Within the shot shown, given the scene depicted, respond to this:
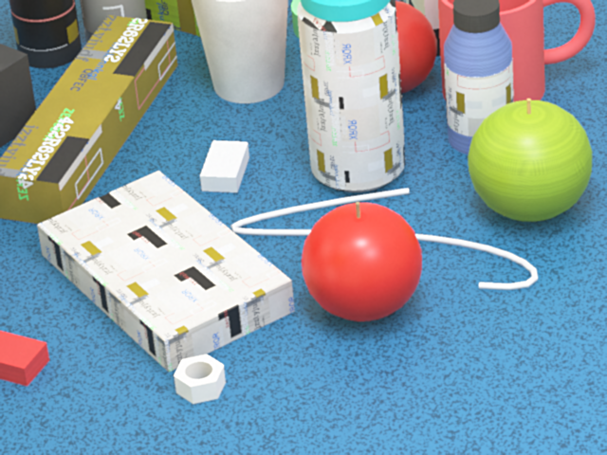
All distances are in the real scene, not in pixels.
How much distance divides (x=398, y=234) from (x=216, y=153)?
206mm

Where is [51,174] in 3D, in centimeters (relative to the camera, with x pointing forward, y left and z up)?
(158.2, 16.1, 3.4)

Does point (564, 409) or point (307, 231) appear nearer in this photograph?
point (564, 409)

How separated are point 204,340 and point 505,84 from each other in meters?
0.280

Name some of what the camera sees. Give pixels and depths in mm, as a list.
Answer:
- block (225, 167): 1615 mm

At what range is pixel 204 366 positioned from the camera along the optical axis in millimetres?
1457

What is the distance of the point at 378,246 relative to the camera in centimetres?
145.6

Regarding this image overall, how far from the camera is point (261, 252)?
1.560 m

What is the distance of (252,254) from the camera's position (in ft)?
4.975

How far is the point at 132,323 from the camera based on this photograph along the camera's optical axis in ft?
4.883

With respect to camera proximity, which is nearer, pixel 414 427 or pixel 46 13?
pixel 414 427

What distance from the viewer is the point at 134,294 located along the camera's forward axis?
149.3 centimetres

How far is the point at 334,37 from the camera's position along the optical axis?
5.018 feet

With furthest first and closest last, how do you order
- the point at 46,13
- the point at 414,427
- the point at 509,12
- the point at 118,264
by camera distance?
1. the point at 46,13
2. the point at 509,12
3. the point at 118,264
4. the point at 414,427

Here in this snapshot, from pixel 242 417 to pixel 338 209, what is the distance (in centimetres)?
14.4

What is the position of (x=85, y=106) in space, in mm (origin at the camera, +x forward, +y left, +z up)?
(1644, 144, 80)

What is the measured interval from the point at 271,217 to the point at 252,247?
0.032 m

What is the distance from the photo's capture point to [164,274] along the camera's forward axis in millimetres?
1507
